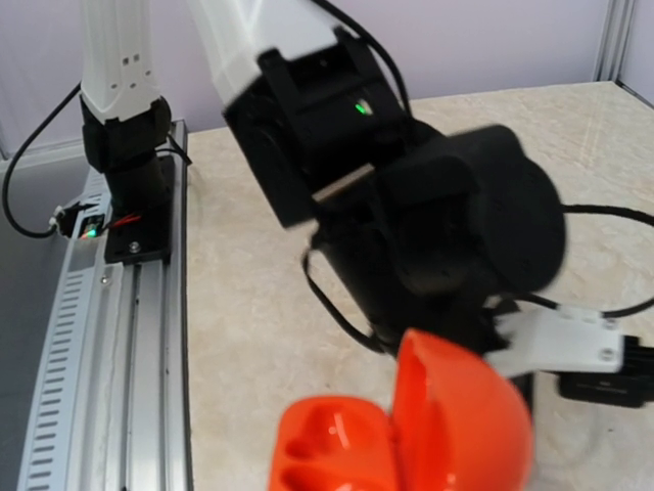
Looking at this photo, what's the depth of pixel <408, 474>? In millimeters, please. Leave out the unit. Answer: 72
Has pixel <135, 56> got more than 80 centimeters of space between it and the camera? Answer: no
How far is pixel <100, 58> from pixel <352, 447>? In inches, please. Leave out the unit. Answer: 16.9
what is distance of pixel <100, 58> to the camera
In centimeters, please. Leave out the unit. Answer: 41.2
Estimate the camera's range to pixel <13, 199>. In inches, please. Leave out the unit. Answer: 24.7
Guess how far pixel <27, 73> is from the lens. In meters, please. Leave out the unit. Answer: 0.659
